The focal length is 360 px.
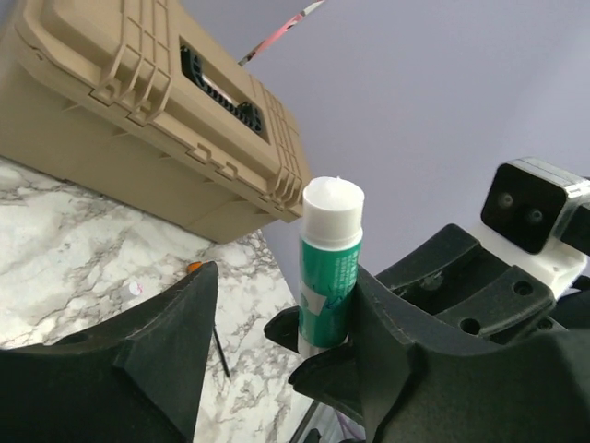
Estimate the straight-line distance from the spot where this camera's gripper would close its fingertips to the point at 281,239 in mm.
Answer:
723

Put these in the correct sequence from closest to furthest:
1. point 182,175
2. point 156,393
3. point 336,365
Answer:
point 156,393
point 336,365
point 182,175

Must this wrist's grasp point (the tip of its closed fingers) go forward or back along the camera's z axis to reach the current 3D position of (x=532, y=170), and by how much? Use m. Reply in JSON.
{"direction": "forward", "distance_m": 0.044}

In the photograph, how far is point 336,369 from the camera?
13.1 centimetres

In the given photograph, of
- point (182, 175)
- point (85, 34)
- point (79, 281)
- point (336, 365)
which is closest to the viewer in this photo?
point (336, 365)

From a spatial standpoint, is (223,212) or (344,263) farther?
(223,212)

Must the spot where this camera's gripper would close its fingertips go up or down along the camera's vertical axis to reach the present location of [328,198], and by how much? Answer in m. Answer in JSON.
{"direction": "up", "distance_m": 0.027}

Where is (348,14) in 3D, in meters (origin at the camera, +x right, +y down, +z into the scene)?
(0.107, -0.447, 0.758)

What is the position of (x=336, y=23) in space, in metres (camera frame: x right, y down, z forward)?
(0.083, -0.434, 0.770)

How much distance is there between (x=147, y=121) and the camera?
0.379 meters

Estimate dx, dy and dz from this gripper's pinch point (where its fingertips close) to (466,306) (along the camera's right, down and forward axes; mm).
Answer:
(83, 18, 13)

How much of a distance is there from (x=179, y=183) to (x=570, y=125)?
2.180 feet

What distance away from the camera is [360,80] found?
0.765 meters

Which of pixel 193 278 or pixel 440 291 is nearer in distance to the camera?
pixel 193 278

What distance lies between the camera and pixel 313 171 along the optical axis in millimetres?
832

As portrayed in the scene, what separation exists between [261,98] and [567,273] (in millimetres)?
514

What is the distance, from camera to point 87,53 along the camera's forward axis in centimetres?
32.4

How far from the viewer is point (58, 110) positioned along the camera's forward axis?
367 mm

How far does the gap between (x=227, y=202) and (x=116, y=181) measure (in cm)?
15.9

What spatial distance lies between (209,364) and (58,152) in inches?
13.90

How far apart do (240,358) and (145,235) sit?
0.254 m

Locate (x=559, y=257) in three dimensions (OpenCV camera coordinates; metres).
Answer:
(0.139, 0.016, 0.190)

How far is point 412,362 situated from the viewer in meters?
0.065

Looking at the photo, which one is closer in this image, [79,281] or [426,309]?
[426,309]

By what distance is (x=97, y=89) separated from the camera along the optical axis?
0.335 meters

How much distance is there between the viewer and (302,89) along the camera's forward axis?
2.688 ft

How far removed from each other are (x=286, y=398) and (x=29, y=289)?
0.459 metres
